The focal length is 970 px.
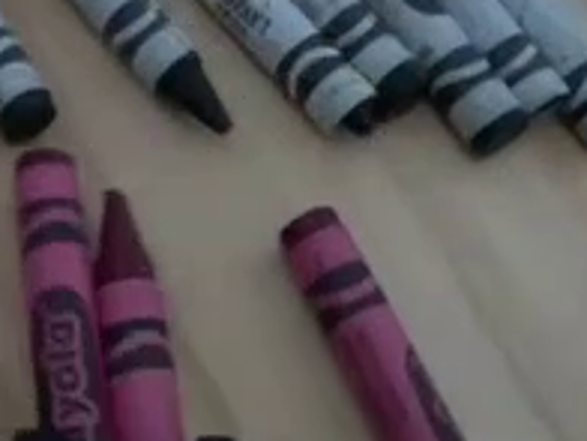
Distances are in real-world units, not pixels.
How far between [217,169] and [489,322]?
4.1 cm

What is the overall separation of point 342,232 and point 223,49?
3.4cm

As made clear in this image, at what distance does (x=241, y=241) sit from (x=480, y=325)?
0.033m

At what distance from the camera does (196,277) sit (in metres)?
0.128

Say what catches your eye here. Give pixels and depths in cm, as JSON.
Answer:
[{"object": "magenta crayon", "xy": [121, 349], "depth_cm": 11.1}]

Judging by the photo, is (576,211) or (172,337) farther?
(576,211)

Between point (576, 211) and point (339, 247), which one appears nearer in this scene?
point (339, 247)

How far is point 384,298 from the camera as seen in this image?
0.129m

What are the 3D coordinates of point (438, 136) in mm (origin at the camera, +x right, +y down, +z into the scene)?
(19, -12, 149)

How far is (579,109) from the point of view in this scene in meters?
0.151

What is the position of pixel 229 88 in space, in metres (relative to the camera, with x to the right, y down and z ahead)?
(-0.010, -0.019, 0.143)

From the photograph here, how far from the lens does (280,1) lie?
0.144m

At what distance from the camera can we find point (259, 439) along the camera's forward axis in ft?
0.395

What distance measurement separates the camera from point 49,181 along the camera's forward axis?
0.394ft

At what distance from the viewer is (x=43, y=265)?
114 millimetres

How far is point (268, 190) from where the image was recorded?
137 millimetres
